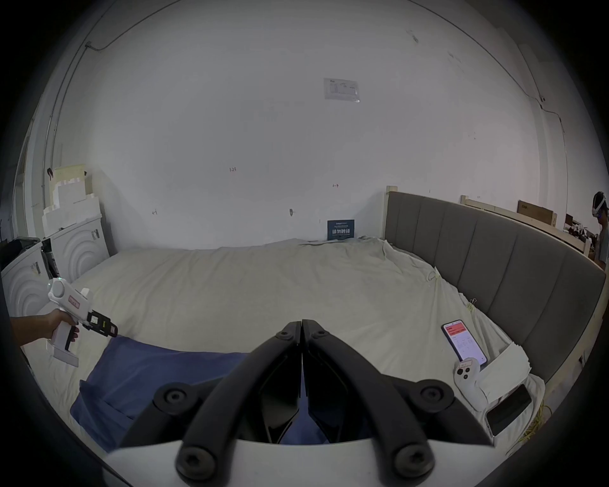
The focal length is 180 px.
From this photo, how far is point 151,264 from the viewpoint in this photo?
0.759 meters

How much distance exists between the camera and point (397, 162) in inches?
39.48

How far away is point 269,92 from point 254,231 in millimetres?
869

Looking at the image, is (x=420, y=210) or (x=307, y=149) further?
(x=307, y=149)

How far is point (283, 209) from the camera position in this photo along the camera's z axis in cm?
105.4

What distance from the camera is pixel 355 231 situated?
3.729ft

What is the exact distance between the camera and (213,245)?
108.7 centimetres

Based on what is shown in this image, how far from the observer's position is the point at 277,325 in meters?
0.438

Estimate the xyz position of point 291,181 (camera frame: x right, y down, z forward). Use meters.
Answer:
(-0.075, -0.365, 1.005)

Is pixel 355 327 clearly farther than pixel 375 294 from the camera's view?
No

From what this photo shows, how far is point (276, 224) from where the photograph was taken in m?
1.079

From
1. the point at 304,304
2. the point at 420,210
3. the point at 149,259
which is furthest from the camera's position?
the point at 149,259

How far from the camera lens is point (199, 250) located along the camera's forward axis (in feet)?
3.173

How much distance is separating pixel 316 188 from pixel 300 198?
0.106m

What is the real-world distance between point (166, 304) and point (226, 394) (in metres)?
0.646

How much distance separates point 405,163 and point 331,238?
726mm

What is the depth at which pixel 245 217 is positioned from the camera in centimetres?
104.8

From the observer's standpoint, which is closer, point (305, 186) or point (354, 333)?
point (354, 333)

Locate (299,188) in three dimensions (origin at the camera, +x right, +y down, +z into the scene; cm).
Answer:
(-2.9, -32.6, 102.3)

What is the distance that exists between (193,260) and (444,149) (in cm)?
184.3

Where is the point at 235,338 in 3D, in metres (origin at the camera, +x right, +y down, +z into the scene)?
(-0.174, 0.235, 0.390)

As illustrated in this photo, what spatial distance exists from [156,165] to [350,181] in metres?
1.294

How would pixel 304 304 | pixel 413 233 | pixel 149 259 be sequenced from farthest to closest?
pixel 149 259
pixel 413 233
pixel 304 304
